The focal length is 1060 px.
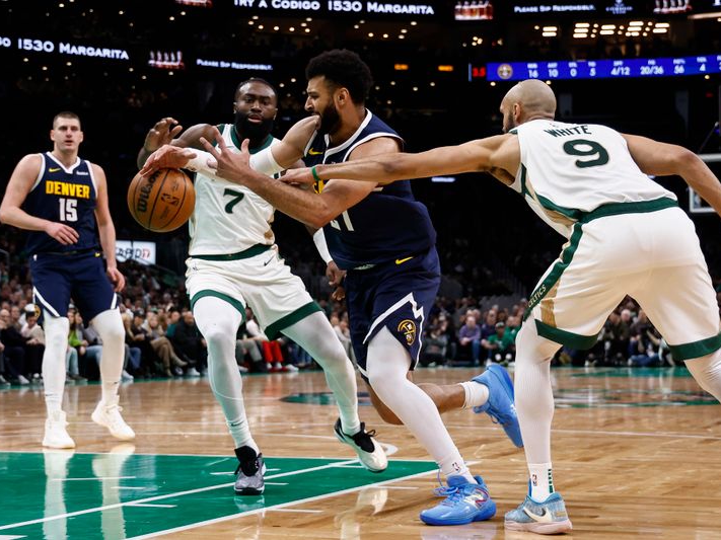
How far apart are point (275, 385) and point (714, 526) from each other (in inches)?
436

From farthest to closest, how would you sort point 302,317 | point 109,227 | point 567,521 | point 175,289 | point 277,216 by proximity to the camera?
point 277,216, point 175,289, point 109,227, point 302,317, point 567,521

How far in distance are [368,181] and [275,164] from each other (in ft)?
4.16

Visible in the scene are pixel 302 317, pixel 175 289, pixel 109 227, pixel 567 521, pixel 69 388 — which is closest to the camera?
pixel 567 521

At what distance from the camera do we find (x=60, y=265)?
298 inches

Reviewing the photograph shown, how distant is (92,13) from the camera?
33.9 meters

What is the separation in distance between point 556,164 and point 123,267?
21.5 metres

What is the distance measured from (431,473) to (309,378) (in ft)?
37.0

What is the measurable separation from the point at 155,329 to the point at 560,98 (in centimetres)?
2542

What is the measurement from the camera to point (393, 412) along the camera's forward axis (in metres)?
4.90

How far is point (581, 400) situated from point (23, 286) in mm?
12208

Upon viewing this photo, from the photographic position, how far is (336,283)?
5.42 metres

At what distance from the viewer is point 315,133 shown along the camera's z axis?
5.17m

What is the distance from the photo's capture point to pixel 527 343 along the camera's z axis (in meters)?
4.21

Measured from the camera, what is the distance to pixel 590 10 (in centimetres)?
3846

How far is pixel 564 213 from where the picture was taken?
4073 millimetres

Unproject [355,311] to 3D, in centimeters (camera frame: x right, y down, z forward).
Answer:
(-2, 20, 509)

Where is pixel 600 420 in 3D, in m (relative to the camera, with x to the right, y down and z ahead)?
(2.01, 1.27, 8.89)

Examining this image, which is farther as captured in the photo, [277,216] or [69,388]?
[277,216]

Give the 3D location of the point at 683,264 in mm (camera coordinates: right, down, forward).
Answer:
(1204, -19, 3948)

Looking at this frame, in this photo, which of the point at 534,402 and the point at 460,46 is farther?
the point at 460,46

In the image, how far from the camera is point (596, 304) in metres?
4.03

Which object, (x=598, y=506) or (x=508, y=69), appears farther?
(x=508, y=69)
